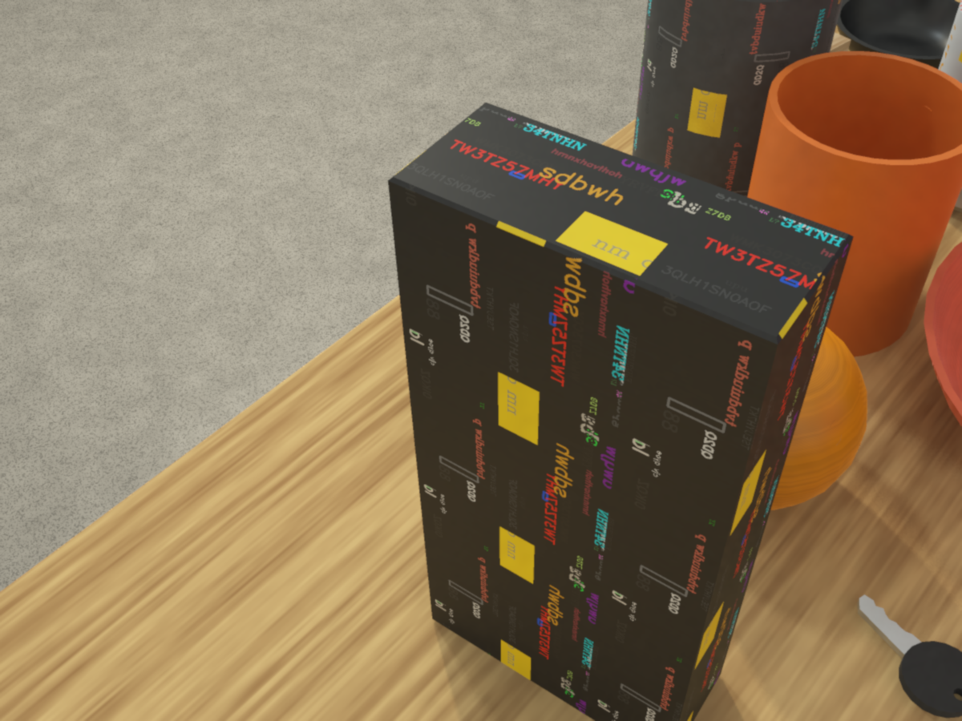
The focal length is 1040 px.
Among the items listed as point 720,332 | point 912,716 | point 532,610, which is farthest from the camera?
point 912,716

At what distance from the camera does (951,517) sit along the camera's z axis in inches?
14.45

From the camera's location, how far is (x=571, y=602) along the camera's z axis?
0.280 meters

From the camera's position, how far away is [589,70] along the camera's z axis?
2.267 m

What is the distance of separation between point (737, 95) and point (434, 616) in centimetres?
24.4

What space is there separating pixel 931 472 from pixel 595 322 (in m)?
0.231

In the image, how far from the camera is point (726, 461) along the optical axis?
0.208 m

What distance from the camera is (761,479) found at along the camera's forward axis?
0.230 metres

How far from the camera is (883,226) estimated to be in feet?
1.227

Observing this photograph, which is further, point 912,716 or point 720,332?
point 912,716

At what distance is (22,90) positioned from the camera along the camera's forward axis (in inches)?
88.74

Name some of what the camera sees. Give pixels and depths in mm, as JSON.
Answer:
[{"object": "box", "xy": [599, 402], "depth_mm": 220}, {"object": "bowl", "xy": [899, 27], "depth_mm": 594}]

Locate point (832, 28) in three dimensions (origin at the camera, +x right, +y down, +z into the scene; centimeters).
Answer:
(14.4, -13.6, 42.7)

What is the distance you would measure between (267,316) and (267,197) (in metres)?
0.332

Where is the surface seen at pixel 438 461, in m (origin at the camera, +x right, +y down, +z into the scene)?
(-0.011, 0.027, 0.276)

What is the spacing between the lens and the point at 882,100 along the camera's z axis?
41.6cm

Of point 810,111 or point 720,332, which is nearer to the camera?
point 720,332

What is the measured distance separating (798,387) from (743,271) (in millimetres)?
40
